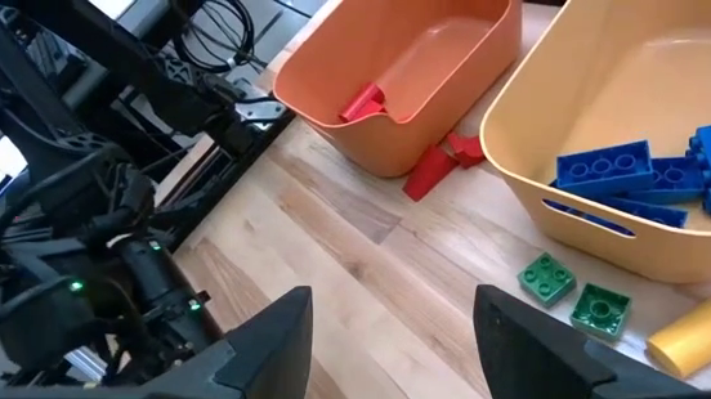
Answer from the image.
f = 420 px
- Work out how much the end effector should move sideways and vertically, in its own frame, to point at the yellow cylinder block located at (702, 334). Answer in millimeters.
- Move the gripper 216 mm to the right and 98 mm down.
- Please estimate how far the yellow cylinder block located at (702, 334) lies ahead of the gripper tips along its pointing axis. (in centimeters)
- About 13.2 cm.
